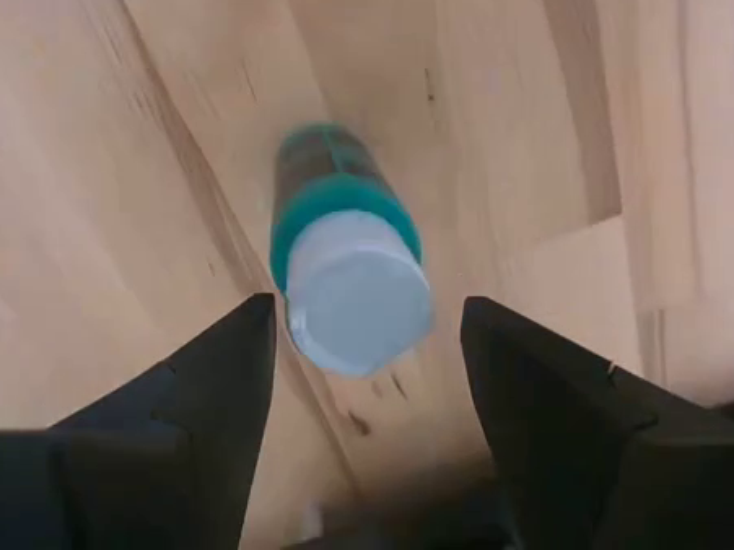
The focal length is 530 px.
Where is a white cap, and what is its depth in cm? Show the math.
Pixel: (355, 288)
Edge pixels: (306, 228), (392, 357)
Apparent size = √((392 − 306)² + (357 − 228)²) = 155 px
Physical size ≈ 3.0 cm
Distance from the camera = focal length × physical size ÷ apparent size = 530 × 3.0 ÷ 155 = 10.3 cm
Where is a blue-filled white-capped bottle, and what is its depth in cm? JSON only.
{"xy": [344, 235], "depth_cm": 9.8}
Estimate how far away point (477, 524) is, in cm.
23.8
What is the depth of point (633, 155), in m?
0.190
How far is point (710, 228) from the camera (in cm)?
20.4
